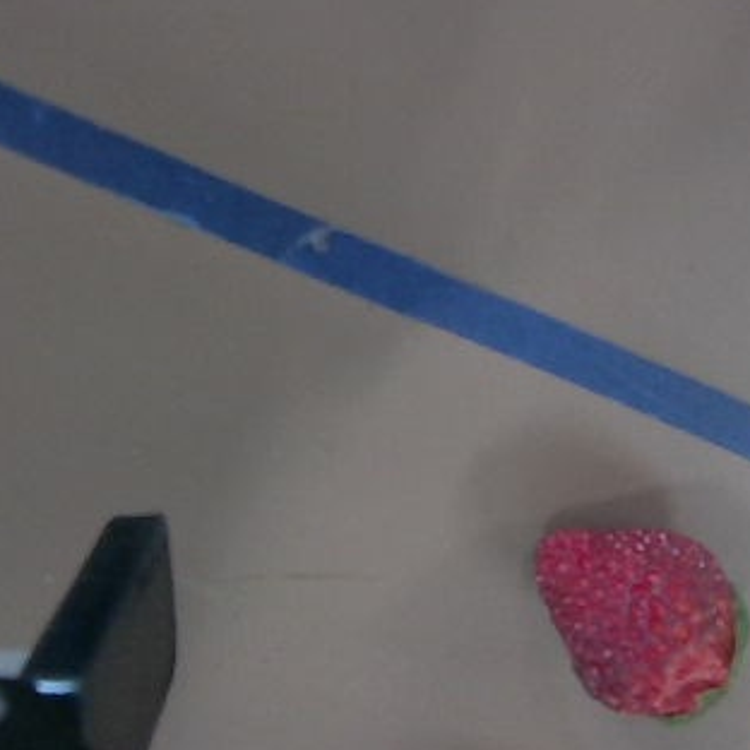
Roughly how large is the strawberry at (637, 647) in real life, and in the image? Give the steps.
Physical size ≈ 3.0 cm
Edge pixels: (637, 530), (637, 712)
Size in pixels = 712 − 530 = 182 px
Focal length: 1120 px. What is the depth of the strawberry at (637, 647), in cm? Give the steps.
Distance from the camera = focal length × physical size / size in pixels = 1120 × 3.0 / 182 = 18.5 cm
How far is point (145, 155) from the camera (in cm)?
17.3
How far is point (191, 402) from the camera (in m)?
0.192
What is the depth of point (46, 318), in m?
0.184
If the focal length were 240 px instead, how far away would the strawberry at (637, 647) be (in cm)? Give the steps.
Distance from the camera = focal length × physical size / size in pixels = 240 × 3.0 / 182 = 4.0 cm
